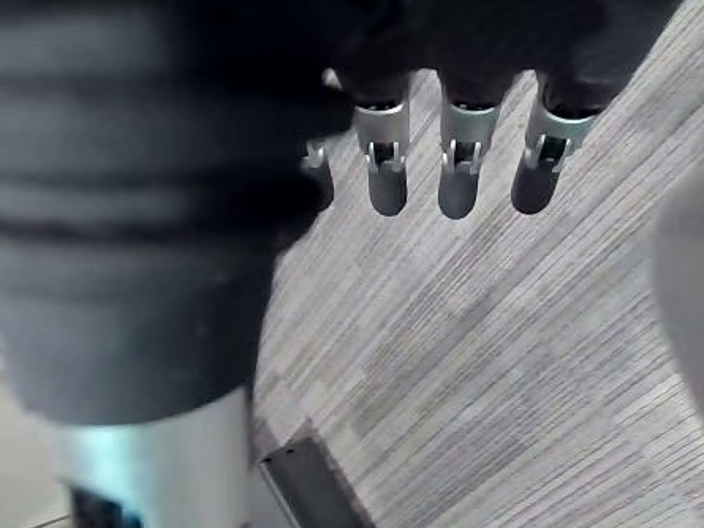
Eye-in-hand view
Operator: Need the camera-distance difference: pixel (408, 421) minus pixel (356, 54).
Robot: around 67.3 cm
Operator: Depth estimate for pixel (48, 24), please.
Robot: around 4.3 cm
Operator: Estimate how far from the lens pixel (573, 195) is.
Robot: around 57.4 cm
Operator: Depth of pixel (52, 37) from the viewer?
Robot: around 4.4 cm
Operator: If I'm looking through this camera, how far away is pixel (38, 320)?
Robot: around 5.6 cm
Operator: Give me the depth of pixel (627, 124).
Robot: around 53.2 cm
